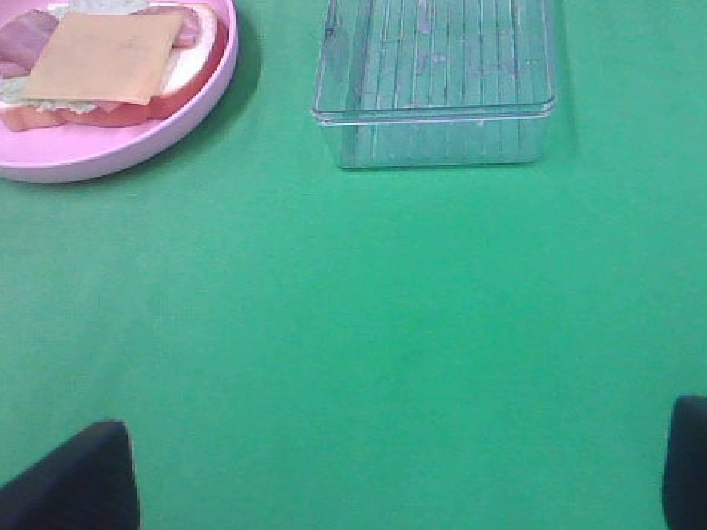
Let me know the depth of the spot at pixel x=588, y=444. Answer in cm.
about 32.8 cm
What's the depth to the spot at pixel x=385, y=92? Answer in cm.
about 47.4 cm
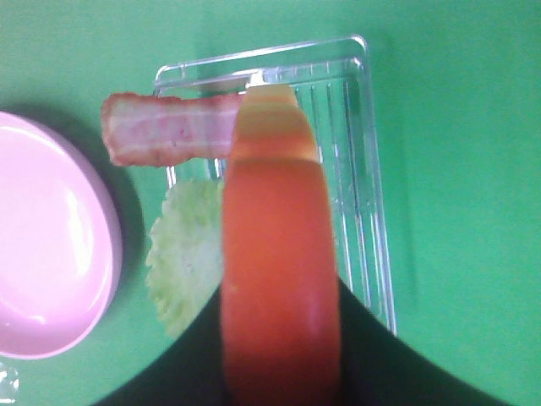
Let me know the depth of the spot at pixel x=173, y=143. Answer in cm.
about 27.2 cm
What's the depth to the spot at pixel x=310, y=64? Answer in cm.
about 29.3 cm
